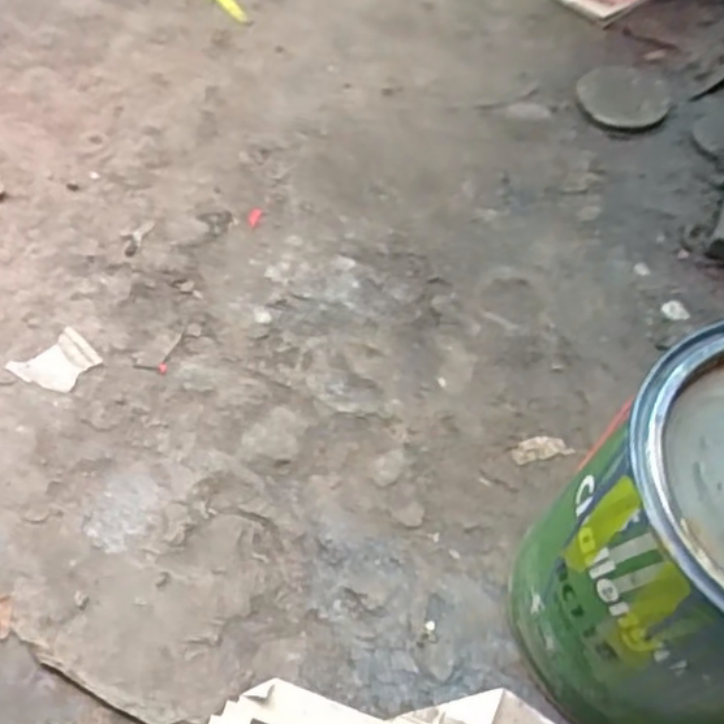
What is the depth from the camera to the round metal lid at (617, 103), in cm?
74.1
